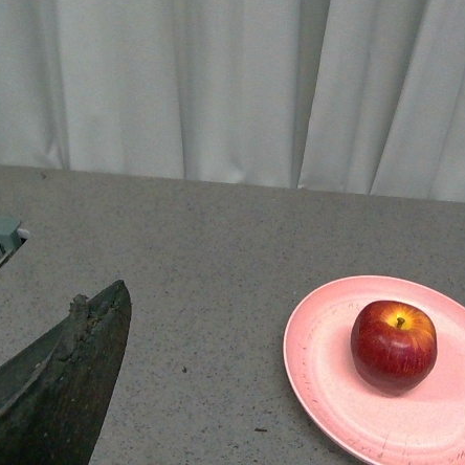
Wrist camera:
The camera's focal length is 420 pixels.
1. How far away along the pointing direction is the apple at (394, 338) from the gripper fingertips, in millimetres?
About 183mm.
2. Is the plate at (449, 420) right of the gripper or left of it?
Right!
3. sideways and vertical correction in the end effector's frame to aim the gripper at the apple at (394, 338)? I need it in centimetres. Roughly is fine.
The in-plane displacement from the gripper axis to the apple at (394, 338) amounts to 10cm to the right and 20cm down.
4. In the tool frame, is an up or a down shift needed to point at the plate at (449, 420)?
In the gripper frame, the vertical direction toward the plate at (449, 420) is down.
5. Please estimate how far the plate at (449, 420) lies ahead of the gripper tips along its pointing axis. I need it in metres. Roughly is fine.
Still 0.15m.
